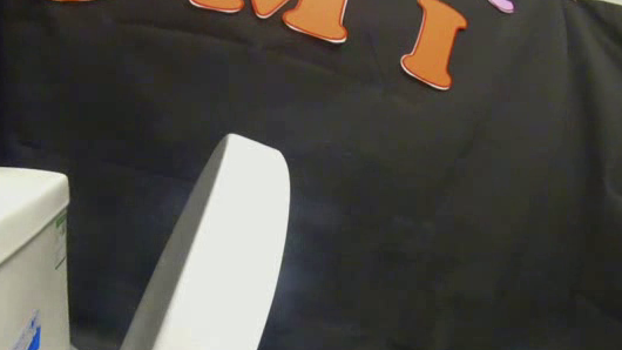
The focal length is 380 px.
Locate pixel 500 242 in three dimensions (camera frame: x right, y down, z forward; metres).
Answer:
(0.695, 0.221, 1.224)

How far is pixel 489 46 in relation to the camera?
107.1cm

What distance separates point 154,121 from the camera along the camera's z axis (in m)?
0.968

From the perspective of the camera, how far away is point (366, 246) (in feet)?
3.771

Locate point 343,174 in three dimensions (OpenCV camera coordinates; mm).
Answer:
(93, -5, 1087)

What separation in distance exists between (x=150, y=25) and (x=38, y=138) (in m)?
0.504

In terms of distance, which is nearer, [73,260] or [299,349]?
[73,260]

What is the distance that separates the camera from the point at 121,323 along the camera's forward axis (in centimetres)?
108.0

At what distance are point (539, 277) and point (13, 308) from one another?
1.629 meters

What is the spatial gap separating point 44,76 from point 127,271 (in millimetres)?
759

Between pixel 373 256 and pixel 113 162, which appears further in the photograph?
pixel 373 256

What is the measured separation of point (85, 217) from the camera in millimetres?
990

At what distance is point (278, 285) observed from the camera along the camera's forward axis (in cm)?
113.4

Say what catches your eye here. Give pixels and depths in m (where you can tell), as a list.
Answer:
- black cloth wall (457, 226): 1.183 m
- white oval plastic toilet lid (210, 301)

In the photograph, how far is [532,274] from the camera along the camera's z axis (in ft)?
4.174

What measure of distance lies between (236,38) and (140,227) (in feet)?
2.256

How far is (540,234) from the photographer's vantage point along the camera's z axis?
1241mm
